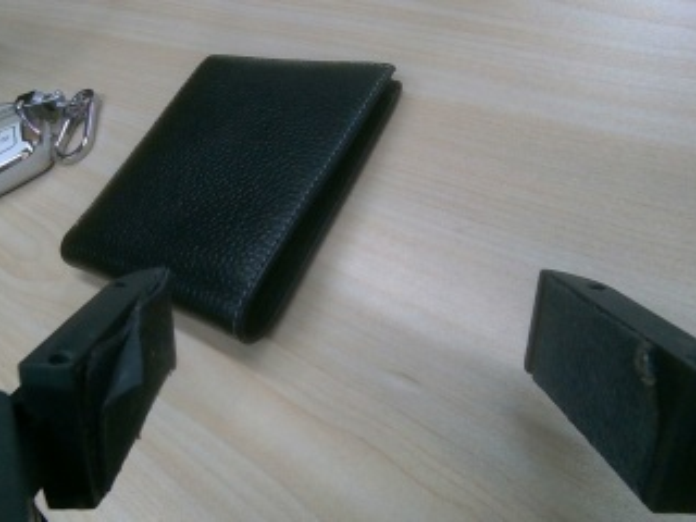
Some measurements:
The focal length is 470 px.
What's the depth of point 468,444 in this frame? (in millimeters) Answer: ~126 mm
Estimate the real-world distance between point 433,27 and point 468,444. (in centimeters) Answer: ~16 cm
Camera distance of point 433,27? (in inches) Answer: ~8 in
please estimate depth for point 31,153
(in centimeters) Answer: ~22 cm
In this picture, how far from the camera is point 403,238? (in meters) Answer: ~0.16 m
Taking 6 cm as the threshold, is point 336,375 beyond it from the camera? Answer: yes
